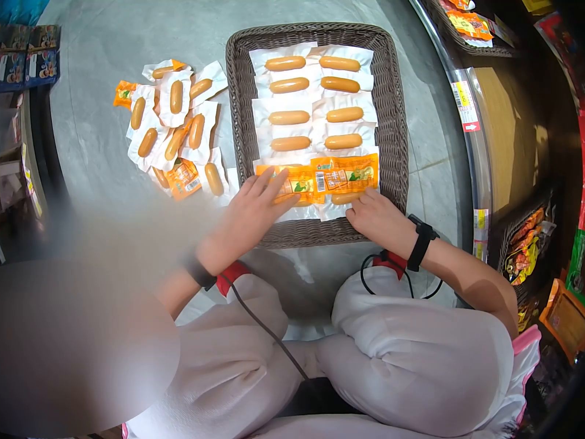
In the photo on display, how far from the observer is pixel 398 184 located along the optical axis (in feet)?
1.217

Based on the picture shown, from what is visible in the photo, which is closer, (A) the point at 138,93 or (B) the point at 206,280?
(B) the point at 206,280

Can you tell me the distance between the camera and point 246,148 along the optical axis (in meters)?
0.356

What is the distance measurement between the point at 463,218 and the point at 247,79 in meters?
0.595

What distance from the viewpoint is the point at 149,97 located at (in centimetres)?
34.1

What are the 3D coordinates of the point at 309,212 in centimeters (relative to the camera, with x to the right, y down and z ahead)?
(3.3, -1.2, 43.4)

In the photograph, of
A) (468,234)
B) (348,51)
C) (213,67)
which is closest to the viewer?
(348,51)

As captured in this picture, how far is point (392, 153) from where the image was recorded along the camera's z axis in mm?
366

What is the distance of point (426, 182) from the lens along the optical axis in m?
0.437

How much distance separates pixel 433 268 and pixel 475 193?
216 mm

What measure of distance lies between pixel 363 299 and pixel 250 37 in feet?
1.578

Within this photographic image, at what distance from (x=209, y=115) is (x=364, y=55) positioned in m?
0.318

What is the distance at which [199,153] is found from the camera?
399mm

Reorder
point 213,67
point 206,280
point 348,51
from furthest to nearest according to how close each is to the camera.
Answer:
point 213,67, point 348,51, point 206,280

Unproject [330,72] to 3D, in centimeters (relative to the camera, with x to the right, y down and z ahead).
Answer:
(7.4, -26.4, 34.3)

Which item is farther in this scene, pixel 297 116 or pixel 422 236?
pixel 297 116

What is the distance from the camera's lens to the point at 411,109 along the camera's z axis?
0.381 meters

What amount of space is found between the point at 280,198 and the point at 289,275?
19.8cm

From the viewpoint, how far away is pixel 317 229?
0.415m

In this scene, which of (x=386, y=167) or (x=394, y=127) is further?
(x=386, y=167)

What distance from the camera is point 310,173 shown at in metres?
0.400

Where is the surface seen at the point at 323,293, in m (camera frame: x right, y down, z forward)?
(0.078, 0.183, 0.534)

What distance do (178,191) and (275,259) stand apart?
253mm
